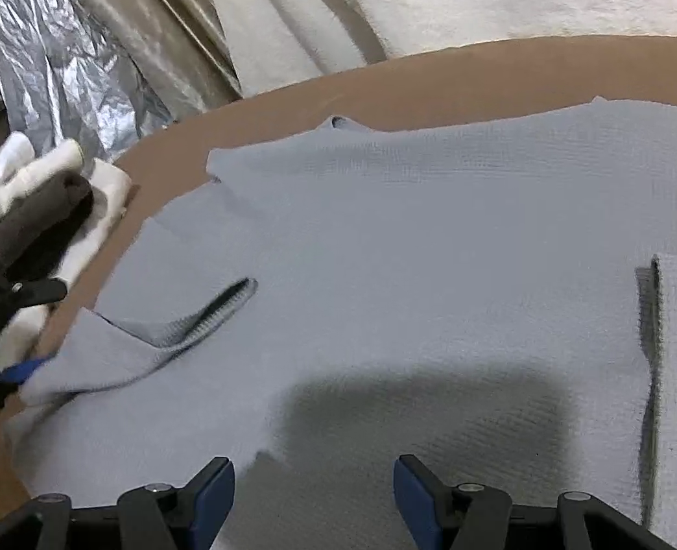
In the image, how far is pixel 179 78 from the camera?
118.0cm

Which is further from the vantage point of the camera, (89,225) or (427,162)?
(89,225)

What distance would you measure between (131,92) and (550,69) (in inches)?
43.75

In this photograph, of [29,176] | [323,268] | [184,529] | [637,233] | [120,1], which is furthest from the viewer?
[120,1]

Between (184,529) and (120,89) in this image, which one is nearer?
(184,529)

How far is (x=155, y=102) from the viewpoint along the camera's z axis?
3.888 ft

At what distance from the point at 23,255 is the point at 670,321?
1.808 feet

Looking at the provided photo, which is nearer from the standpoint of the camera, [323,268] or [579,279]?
[579,279]

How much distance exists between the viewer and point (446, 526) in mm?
88

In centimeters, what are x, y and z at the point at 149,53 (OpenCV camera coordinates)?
(-46.6, -59.2, 111.6)

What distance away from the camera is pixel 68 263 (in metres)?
0.51

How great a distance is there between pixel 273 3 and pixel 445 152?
66.2 cm

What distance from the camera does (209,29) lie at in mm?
1158

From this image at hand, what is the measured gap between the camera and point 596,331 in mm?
164

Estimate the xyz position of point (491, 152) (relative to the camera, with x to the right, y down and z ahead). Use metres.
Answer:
(0.081, -0.068, 0.252)

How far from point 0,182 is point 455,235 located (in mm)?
484

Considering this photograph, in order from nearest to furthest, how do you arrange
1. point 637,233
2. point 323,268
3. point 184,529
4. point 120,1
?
1. point 184,529
2. point 637,233
3. point 323,268
4. point 120,1

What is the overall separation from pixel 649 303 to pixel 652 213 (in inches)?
1.90

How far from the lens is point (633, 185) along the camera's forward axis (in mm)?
198

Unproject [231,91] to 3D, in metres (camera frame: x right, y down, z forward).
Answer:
(-0.278, -0.507, 1.258)

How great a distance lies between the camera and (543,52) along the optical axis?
357mm

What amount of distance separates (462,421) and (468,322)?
0.146 feet

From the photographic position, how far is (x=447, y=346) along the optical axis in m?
0.19
